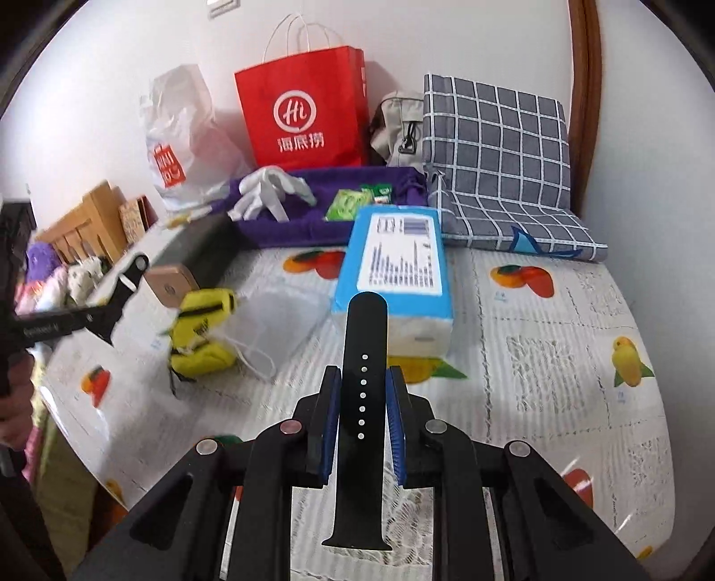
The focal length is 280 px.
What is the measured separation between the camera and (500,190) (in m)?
0.379

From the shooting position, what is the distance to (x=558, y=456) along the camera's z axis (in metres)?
0.146

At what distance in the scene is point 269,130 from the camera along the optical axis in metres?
0.438

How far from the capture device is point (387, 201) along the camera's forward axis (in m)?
0.393

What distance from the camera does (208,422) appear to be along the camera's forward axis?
193mm

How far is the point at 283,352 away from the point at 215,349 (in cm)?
6.3

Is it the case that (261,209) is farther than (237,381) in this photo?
Yes

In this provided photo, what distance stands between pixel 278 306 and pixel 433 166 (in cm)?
30.8

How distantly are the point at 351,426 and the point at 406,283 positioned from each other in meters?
0.126

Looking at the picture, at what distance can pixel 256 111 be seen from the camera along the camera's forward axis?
40.6 cm

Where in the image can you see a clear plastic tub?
[277, 313]

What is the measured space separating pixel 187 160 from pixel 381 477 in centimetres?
58.5

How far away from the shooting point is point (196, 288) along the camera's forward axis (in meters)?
0.272

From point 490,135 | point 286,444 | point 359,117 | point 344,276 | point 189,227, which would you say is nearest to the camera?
point 286,444

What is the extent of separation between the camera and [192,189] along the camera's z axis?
462 mm

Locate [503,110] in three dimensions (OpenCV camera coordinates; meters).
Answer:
(0.232, -0.322, 0.328)

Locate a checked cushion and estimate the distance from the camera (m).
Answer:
[496,157], 0.358 m

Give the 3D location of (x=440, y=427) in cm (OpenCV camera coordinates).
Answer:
(2.3, 3.7, 7.3)

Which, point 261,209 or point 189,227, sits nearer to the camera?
point 189,227
